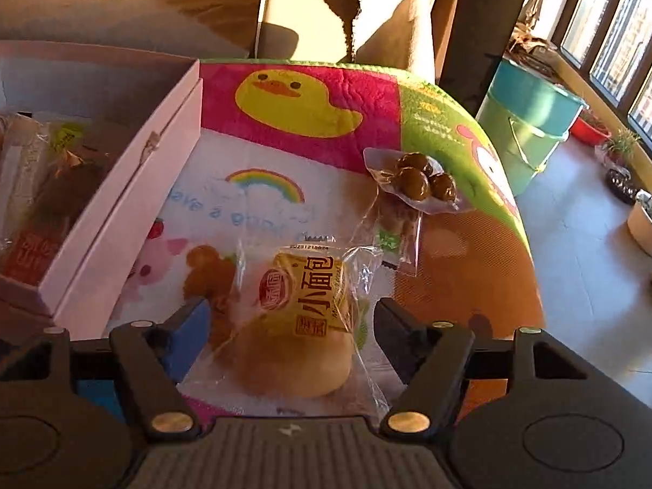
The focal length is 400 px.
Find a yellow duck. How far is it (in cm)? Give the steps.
Pixel: (283, 99)
Endpoints: (240, 84), (359, 124)
Apparent size = sqrt((359 - 240)^2 + (124 - 84)^2) = 126 px
Real size ≈ 12.2 cm
Distance from the camera = focal length * real size / apparent size = 400 * 12.2 / 126 = 38.7 cm
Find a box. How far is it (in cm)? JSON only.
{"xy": [145, 92], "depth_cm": 27.7}
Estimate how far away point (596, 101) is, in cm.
213.7
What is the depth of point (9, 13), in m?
0.704
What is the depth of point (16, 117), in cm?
21.2
